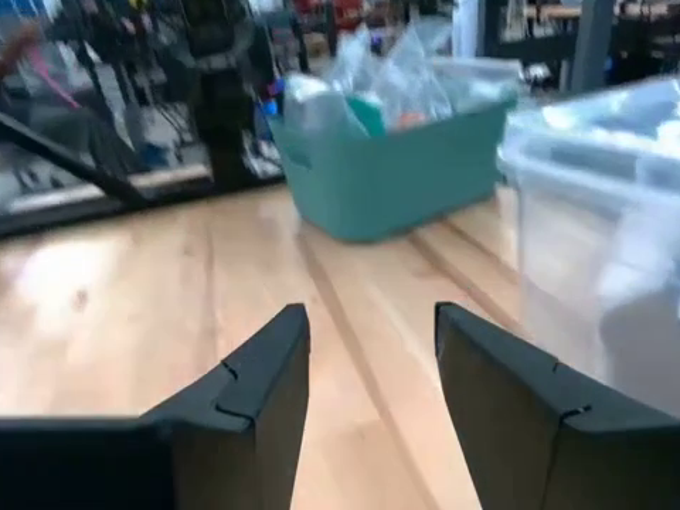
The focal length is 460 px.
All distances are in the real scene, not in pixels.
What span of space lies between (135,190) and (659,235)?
0.614m

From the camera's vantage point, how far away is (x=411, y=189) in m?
0.499

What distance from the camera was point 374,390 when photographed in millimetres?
308

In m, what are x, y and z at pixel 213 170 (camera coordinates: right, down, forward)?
(-0.183, -0.121, 0.655)

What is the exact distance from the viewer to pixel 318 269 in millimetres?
457

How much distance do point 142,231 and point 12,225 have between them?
7.54 inches

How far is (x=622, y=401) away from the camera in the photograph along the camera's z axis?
63 millimetres

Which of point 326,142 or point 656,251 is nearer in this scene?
point 656,251

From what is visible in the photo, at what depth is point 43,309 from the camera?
17.33 inches

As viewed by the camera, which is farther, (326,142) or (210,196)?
(210,196)

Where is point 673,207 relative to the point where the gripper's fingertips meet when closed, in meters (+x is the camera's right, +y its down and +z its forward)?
(0.114, -0.036, 0.060)

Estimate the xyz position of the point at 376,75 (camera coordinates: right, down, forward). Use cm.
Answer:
(3.9, -19.7, 50.3)

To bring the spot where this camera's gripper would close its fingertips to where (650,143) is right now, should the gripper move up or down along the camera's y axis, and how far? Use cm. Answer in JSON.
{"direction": "up", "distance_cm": 6.3}

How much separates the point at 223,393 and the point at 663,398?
0.801ft

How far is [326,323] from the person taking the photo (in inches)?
14.88

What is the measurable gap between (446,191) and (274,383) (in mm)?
486

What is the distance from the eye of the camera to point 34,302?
0.453 m

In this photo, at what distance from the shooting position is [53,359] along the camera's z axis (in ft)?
1.210

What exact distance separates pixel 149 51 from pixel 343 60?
0.202 metres

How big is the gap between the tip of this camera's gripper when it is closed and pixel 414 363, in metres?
0.229

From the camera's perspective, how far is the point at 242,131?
2.078 feet

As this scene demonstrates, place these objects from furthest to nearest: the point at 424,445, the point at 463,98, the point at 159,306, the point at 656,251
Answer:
the point at 463,98
the point at 159,306
the point at 424,445
the point at 656,251

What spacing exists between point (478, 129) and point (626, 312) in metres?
0.319

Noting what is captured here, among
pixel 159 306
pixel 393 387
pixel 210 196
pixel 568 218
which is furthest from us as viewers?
pixel 210 196

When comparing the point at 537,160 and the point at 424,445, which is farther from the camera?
the point at 424,445

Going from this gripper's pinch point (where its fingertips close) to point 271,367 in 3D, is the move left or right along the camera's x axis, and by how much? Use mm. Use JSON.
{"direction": "left", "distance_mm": 19}

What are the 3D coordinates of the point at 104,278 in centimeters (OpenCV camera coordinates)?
(-25.3, 2.5, 48.4)
